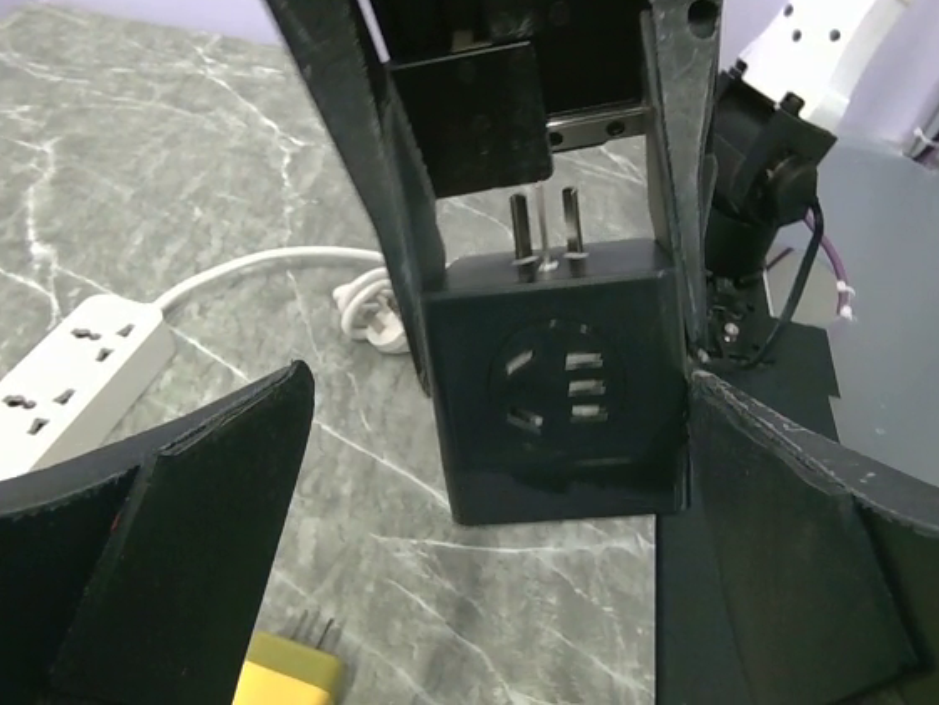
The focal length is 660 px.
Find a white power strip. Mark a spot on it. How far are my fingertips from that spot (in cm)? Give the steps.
Where the fingertips would meet: pixel (497, 385), depth ≈ 14.9 cm
White power strip: pixel (69, 391), depth ≈ 34.0 cm
Ahead = object depth − fingertip depth = 34.0 − 14.9 = 19.1 cm
Right of the fingertips ≈ -23.2 cm
Down from the fingertips ≈ 2.6 cm
Total distance = √(ahead² + right² + down²) = √(19.1² + (-23.2)² + 2.6²) = 30.2 cm
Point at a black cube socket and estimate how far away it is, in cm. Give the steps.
Pixel: (556, 362)
Edges: (433, 398), (683, 372)
Apparent size = √((683 − 433)² + (398 − 372)²) = 251 px
Real size ≈ 5.6 cm
Distance = focal length × real size / apparent size = 660 × 5.6 / 251 = 14.7 cm
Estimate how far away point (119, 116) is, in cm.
57.9
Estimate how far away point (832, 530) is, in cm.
8.1
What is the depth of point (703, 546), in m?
0.35
